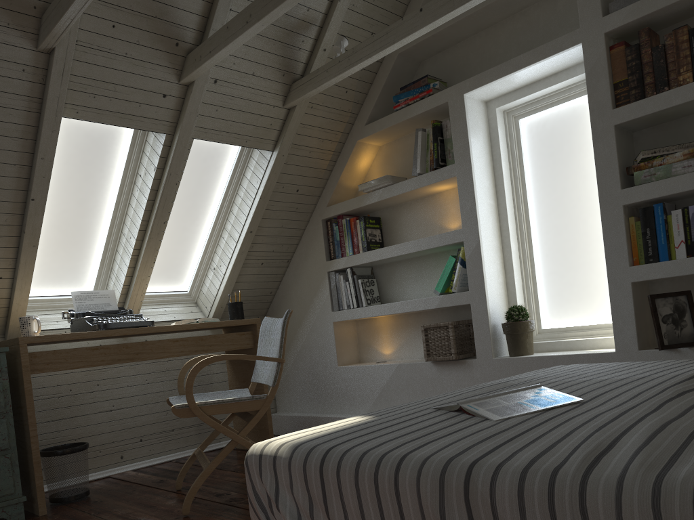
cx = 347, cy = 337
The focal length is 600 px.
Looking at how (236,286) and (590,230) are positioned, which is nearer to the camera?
(590,230)

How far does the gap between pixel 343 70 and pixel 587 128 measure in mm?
1217

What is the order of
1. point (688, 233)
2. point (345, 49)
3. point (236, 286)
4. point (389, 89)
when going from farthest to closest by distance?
1. point (236, 286)
2. point (389, 89)
3. point (345, 49)
4. point (688, 233)

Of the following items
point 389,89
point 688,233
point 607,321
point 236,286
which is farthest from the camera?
point 236,286

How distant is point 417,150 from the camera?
316 cm

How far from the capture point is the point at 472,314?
3.04 metres

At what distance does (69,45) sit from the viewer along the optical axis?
231 cm

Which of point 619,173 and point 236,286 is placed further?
point 236,286

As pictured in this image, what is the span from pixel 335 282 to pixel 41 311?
170 centimetres

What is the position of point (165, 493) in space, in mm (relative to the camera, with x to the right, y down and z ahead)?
(-858, 741, 2820)

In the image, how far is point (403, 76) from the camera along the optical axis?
3.36m

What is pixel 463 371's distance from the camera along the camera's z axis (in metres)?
3.10

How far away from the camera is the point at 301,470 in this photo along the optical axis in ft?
3.72

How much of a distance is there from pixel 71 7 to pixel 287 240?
196 cm

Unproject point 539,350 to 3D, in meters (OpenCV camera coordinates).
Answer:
(0.97, 0.07, 3.01)

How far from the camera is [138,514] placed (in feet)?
8.18

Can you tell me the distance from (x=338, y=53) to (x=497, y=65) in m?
0.76

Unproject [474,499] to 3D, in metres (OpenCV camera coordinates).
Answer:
(0.18, 0.23, 0.86)

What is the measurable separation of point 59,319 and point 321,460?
2741 mm

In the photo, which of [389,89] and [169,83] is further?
[389,89]

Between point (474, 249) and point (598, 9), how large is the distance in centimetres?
113

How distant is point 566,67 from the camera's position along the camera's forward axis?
109 inches

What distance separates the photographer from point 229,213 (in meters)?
3.64
